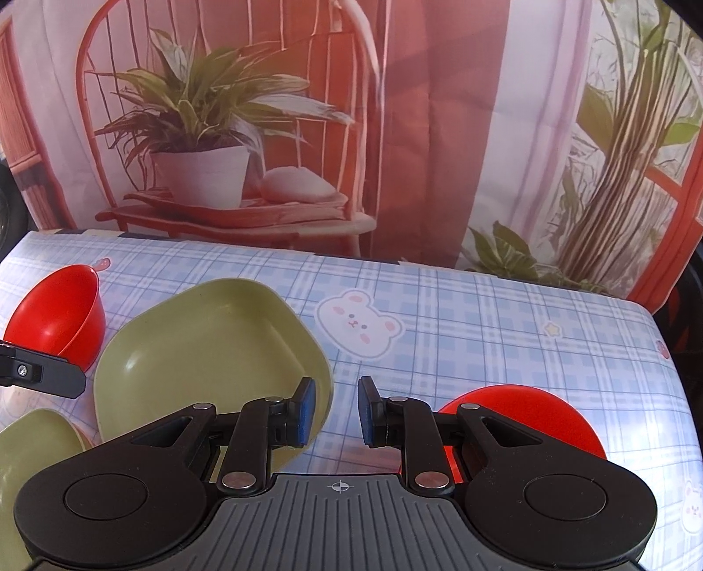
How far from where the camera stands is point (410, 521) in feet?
0.15

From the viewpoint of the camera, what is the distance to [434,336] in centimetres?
23.6

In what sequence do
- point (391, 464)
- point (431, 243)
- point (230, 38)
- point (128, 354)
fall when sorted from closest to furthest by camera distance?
point (391, 464) < point (128, 354) < point (230, 38) < point (431, 243)

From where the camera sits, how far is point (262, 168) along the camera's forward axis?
0.36 m

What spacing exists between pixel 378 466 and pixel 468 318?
0.449 ft

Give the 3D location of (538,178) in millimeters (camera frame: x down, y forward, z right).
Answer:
(-144, 298, 223)

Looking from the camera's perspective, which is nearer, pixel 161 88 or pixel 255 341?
pixel 255 341

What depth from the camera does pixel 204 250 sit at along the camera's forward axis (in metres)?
0.32

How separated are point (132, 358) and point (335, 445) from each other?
15.8 centimetres

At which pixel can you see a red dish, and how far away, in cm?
(527,413), 14.9 cm

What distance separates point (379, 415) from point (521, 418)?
0.10 metres

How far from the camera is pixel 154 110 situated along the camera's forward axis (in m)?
0.30

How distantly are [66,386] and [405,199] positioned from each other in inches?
14.61

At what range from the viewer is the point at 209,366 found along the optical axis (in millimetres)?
197

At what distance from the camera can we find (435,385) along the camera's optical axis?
208 millimetres

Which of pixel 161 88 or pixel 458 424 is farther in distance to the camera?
pixel 161 88

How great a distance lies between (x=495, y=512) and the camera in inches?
1.74

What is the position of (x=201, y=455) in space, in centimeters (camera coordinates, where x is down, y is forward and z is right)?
(3.5, 6.7, -3.2)
